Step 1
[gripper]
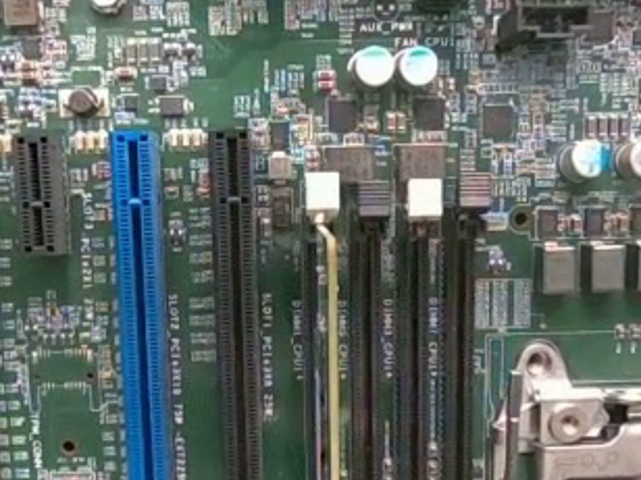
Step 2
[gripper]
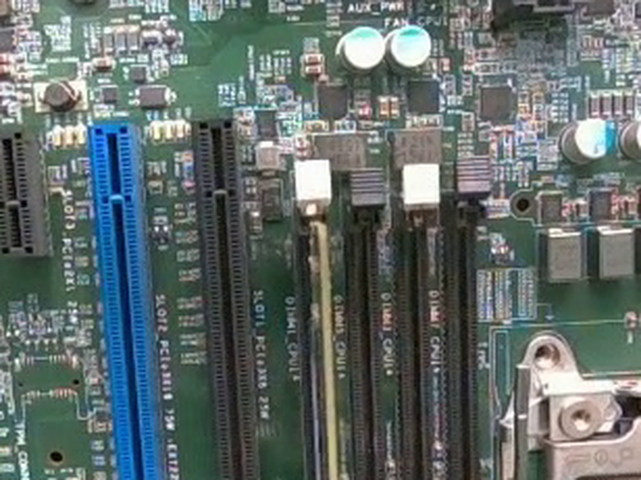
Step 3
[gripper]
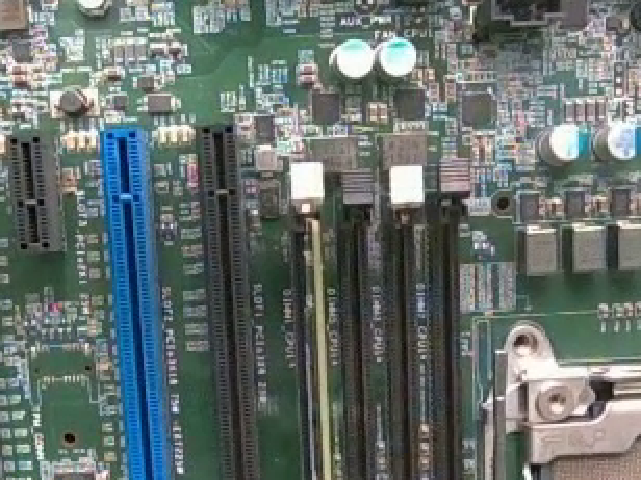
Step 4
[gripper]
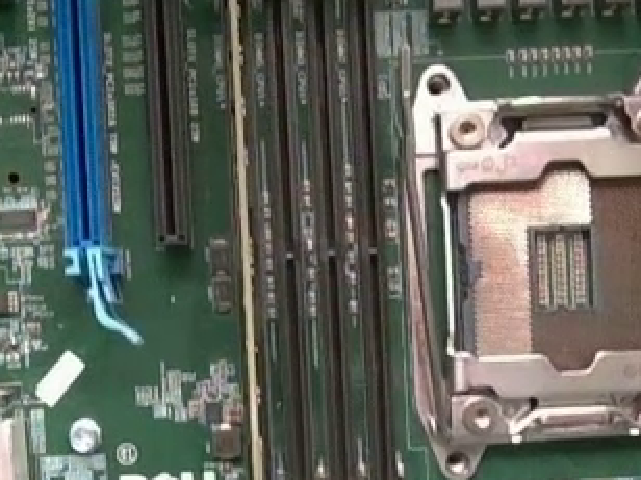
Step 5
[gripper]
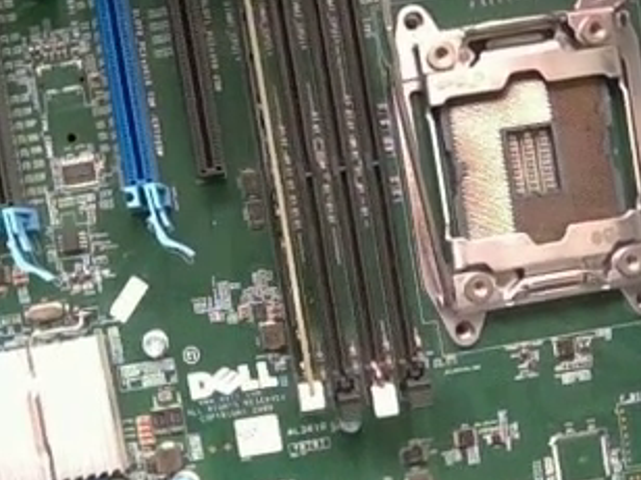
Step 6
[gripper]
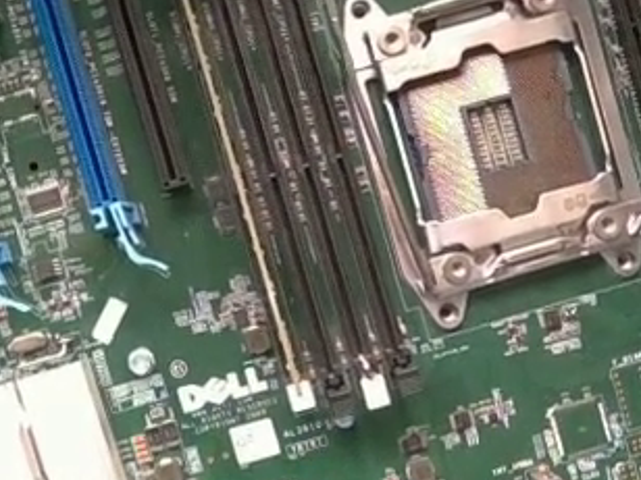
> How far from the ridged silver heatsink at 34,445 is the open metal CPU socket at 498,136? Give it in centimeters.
They're about 16.5 centimeters apart.
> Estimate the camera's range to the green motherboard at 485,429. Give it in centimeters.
Approximately 25.0 centimeters.
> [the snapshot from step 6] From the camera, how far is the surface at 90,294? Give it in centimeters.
Close to 24.5 centimeters.
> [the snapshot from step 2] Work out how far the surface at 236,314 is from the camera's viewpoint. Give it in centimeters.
Depth: 16.7 centimeters.
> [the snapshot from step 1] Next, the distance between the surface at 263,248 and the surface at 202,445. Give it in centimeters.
Roughly 4.8 centimeters.
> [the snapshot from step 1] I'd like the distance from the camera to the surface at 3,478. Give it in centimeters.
18.2 centimeters from the camera.
